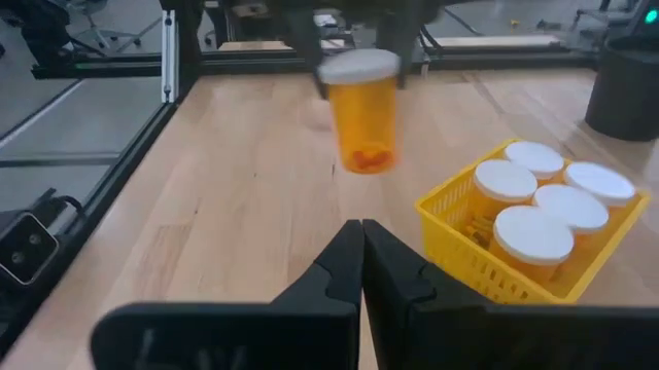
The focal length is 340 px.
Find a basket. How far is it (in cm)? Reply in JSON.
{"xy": [463, 258], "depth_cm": 24.6}
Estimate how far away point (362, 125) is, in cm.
20.6
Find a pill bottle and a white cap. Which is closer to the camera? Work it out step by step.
Pill bottle: pixel (357, 73), depth ≈ 18.8 cm
White cap: pixel (531, 235), depth ≈ 21.6 cm
Depths: 18.8 < 21.6
Closer to the camera: pill bottle
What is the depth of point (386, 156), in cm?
22.2
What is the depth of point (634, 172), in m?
0.38
